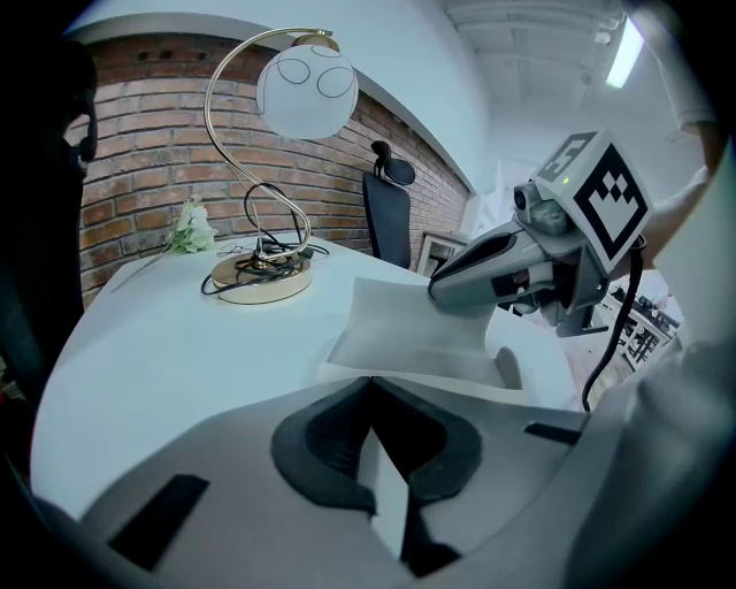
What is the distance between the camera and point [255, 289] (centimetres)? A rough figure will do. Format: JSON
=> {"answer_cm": 18}
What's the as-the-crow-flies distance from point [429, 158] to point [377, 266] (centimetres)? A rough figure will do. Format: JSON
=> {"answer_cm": 138}
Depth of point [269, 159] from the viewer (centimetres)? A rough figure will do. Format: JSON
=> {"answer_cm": 46}
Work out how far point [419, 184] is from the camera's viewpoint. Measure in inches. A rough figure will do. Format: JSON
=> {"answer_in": 47}
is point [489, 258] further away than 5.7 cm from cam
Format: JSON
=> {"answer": true}
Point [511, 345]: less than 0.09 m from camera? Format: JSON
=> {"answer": false}
